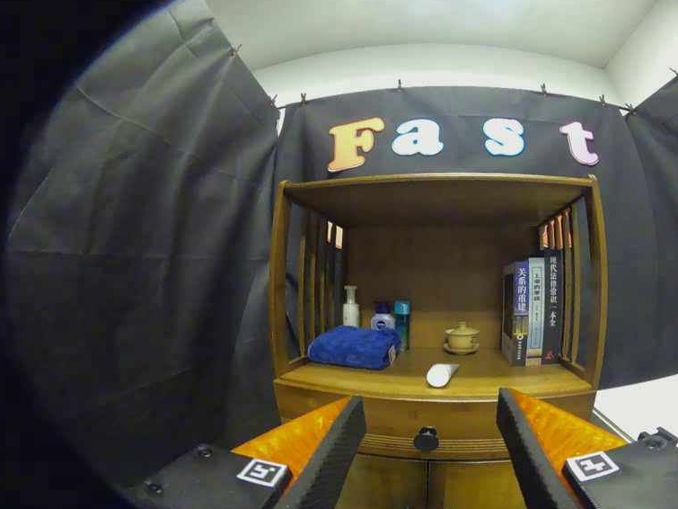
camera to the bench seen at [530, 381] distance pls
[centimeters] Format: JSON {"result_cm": 40.6}
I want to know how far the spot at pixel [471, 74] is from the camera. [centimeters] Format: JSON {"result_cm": 165.1}
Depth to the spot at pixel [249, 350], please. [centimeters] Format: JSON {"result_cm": 129.2}
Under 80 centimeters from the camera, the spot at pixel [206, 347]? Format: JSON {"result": false}
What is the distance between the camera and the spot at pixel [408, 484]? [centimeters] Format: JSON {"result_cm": 37.3}
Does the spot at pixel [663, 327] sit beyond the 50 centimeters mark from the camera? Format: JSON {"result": true}
